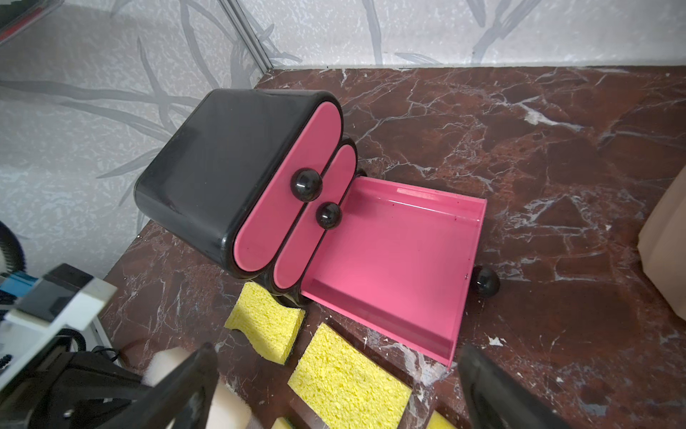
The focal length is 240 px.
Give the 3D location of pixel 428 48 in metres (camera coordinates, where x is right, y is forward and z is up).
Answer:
(0.187, 0.482, 0.313)

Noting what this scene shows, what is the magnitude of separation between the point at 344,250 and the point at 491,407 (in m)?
0.27

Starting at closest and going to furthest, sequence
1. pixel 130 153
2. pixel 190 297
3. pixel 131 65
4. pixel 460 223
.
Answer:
pixel 460 223
pixel 190 297
pixel 131 65
pixel 130 153

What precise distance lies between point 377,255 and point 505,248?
0.492ft

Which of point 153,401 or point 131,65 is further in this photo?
point 131,65

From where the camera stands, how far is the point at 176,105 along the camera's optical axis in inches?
24.30

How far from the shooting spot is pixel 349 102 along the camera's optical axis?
1.669 ft

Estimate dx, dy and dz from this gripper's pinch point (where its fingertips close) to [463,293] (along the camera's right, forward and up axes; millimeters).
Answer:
(127, 142, -20)

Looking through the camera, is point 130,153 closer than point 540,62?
No

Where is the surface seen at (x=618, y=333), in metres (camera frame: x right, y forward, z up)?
(0.258, 0.218, -0.098)

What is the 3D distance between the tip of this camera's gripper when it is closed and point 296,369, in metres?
0.23

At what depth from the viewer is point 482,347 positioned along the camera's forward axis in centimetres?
24.9

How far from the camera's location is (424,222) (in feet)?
1.06

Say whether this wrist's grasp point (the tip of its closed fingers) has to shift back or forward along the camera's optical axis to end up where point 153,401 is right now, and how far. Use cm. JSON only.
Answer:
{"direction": "back", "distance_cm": 2.8}

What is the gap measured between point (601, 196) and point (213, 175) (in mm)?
420

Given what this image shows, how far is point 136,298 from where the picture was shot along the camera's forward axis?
47.2 cm

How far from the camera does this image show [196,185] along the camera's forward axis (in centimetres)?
23.8

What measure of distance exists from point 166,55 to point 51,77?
213mm

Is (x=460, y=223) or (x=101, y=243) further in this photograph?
(x=101, y=243)

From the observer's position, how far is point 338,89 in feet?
1.79

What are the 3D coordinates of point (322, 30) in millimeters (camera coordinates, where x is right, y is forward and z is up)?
(-29, 571, 411)

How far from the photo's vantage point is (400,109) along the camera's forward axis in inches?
17.55

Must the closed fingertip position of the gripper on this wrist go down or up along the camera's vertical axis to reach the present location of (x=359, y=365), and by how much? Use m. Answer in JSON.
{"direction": "down", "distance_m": 0.104}

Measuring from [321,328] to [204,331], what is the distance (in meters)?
0.21

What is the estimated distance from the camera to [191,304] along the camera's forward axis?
41.6 cm

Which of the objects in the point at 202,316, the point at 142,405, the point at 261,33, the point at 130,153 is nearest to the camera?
the point at 142,405

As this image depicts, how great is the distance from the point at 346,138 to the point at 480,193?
7.60 inches
